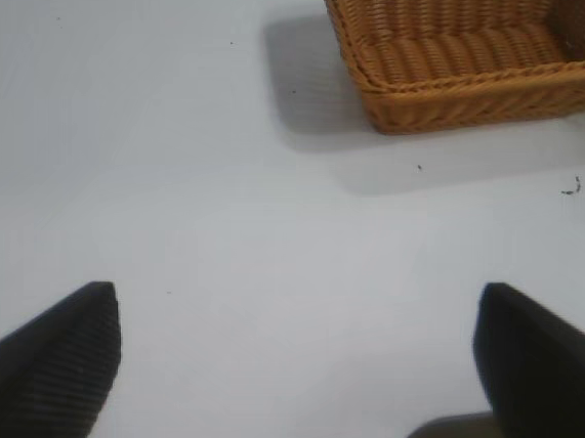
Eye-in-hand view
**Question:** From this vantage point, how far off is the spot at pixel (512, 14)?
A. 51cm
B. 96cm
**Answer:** A

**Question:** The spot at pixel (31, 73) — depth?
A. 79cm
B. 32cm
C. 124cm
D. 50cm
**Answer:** D

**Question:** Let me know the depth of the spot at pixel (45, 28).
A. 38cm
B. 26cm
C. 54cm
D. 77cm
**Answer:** C

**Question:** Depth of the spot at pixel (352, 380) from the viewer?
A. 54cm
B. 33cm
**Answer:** B

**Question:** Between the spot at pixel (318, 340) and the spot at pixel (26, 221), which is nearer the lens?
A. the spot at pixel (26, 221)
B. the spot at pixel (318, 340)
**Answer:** B

